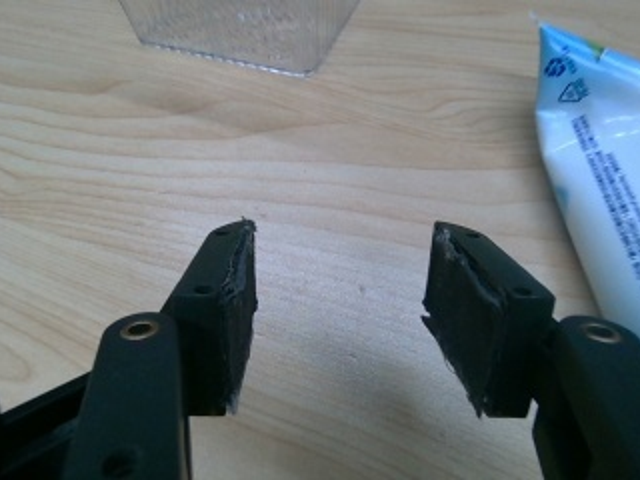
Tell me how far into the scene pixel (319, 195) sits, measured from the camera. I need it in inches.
Estimated at 7 inches.

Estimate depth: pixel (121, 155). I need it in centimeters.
Pixel (121, 155) sits about 18 centimeters away.

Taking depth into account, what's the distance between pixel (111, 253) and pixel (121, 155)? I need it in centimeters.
Roughly 5 centimeters in a straight line.

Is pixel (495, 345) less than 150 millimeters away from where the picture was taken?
Yep

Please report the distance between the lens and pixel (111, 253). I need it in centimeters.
Looks like 16 centimeters.

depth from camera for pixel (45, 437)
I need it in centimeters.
Its depth is about 6 centimeters.

